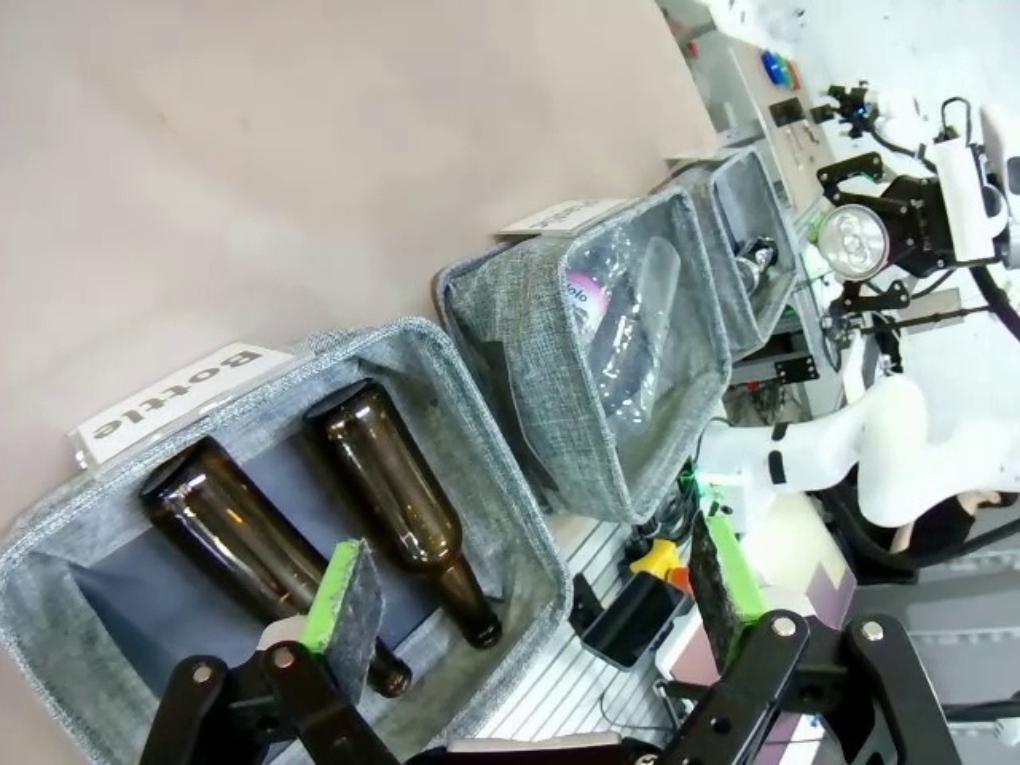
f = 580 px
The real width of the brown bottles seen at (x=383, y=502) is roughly 4.7 centimetres.
